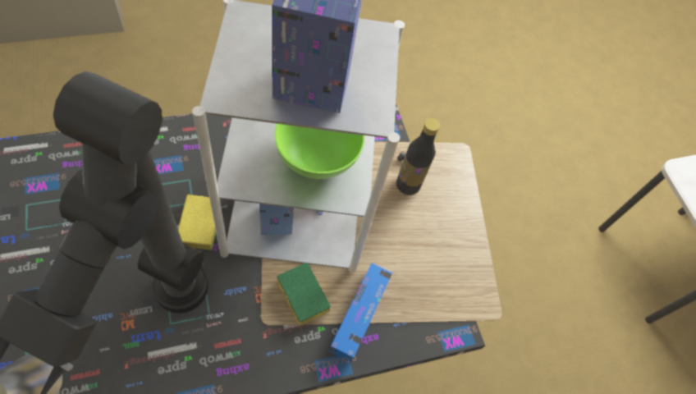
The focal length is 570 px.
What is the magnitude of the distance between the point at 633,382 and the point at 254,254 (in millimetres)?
1516

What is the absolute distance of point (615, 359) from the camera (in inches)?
79.23

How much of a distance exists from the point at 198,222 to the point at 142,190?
481mm

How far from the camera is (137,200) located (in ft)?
2.27

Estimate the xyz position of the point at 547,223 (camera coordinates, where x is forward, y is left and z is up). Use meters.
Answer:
(2.258, -0.787, -0.105)

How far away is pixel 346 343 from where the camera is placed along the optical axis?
1089 mm

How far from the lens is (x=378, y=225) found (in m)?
1.26

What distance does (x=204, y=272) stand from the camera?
1.14 m

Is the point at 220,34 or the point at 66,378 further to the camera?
the point at 66,378

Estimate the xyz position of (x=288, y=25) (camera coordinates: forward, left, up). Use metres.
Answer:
(0.677, 0.070, 0.204)

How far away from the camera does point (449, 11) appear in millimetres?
2797

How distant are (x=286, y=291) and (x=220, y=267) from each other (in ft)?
0.51

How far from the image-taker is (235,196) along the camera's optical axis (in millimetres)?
986

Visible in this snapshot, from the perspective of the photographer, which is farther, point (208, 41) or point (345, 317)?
point (208, 41)

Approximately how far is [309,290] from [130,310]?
0.35 m

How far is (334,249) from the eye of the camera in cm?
121.7

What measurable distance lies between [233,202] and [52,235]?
0.37 m

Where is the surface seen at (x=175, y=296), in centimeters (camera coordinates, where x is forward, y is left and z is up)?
(109.8, 33.2, -19.2)

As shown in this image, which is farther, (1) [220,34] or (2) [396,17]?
(2) [396,17]

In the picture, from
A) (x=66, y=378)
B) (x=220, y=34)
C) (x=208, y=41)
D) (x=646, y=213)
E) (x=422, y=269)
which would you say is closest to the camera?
(x=220, y=34)

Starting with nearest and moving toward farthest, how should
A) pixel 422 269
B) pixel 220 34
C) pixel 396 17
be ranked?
pixel 220 34, pixel 422 269, pixel 396 17

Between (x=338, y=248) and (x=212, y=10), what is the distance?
1804 millimetres

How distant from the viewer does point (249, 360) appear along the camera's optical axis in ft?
3.58
